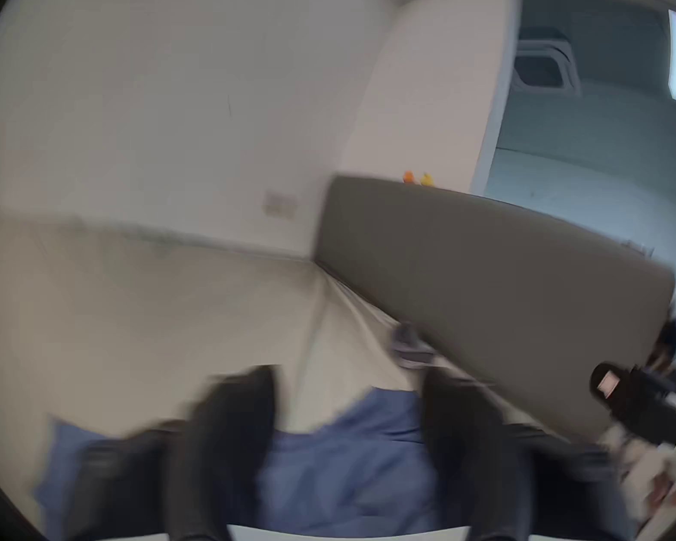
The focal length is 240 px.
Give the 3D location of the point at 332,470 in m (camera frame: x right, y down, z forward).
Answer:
(-0.011, 0.278, 0.268)

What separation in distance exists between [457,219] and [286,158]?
897 millimetres

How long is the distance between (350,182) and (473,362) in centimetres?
93.5

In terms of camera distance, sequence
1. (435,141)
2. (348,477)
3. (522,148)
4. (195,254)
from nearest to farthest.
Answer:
(348,477) → (435,141) → (195,254) → (522,148)

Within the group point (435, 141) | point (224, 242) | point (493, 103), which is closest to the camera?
point (493, 103)

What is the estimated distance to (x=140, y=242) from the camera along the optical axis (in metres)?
0.857

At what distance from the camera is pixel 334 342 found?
64.7 cm

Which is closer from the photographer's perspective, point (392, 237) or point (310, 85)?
point (392, 237)

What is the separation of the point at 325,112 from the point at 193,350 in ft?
4.125

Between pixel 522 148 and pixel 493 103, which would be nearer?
pixel 493 103

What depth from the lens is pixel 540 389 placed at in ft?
1.402

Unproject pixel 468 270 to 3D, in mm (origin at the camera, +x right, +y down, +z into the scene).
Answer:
(371, 2, 632)

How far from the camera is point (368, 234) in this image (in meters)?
1.002

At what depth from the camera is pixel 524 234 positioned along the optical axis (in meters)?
0.500

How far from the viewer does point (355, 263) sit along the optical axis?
107.0cm

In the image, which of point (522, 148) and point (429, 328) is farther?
point (522, 148)

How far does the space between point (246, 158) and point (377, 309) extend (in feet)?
3.037

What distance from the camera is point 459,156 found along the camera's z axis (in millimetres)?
720

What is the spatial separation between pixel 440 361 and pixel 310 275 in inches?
27.75

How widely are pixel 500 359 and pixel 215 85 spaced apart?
1516 mm

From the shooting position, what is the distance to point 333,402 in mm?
432

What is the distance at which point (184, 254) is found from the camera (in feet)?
3.005

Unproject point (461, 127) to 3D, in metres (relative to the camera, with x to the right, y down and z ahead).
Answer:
(0.440, -0.512, 0.705)
